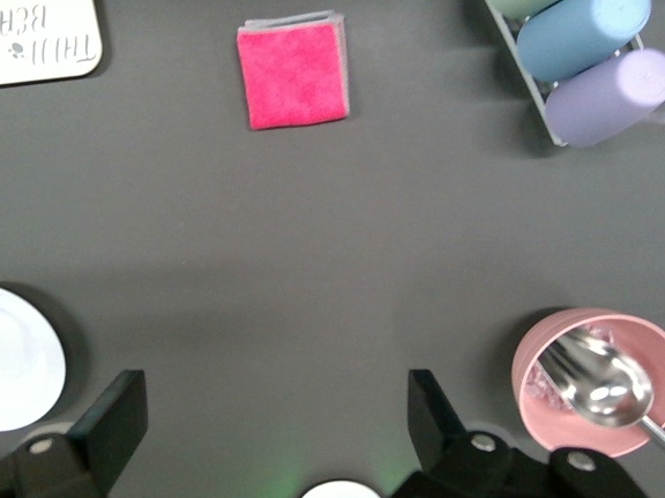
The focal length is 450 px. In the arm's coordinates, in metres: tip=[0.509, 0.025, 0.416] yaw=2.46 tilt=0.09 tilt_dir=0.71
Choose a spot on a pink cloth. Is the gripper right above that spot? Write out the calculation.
Pink cloth: at (293, 57)
Spot straight below the gripper: (292, 209)
Gap right in the picture: about 0.003 m
Gap up in the picture: about 0.183 m
Picture right, in the arm's axes = (cos(yaw), sin(yaw)) = (cos(2.46), sin(2.46)) = (-0.777, 0.630)
Picture up, in the arm's axes = (-sin(yaw), cos(yaw)) = (-0.630, -0.777)
Move = gap right * picture right + gap up * picture up = 0.003 * (-0.777, 0.630) + 0.183 * (-0.630, -0.777) = (-0.118, -0.140) m
New position = tip + move = (0.509, 0.025) + (-0.118, -0.140) = (0.391, -0.115) m
Length of the move = sqrt((-0.118)^2 + (-0.140)^2) = 0.183 m
Lined up (within 0.02 m)? 0.183 >= 0.02, so no
